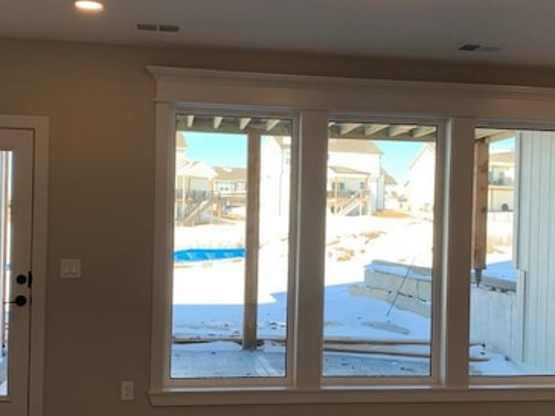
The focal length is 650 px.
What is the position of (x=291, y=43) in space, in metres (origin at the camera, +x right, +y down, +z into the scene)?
(0.09, -1.01, 4.07)

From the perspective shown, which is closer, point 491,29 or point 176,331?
point 491,29

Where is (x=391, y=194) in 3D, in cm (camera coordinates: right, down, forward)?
(80, -9, 457)

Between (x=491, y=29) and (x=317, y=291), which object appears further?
(x=317, y=291)

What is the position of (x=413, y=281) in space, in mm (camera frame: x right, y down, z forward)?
(964, 518, 4565)

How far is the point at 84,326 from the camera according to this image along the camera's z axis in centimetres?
412

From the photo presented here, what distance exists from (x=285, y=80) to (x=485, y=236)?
1777 mm

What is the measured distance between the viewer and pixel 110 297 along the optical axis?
163 inches

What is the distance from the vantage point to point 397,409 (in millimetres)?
4348

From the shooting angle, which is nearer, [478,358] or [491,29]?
[491,29]

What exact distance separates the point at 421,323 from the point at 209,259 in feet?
5.10

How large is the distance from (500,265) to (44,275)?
3.09m

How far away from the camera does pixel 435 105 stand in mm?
4420

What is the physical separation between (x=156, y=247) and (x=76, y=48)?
4.39 ft

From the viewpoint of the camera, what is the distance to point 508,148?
4.66 m

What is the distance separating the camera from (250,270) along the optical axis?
174 inches

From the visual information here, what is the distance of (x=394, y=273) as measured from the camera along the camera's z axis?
180 inches

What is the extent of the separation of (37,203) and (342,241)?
1.99 m

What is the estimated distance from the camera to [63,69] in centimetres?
415

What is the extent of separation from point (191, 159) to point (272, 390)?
1.63m

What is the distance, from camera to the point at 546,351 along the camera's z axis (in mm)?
4644
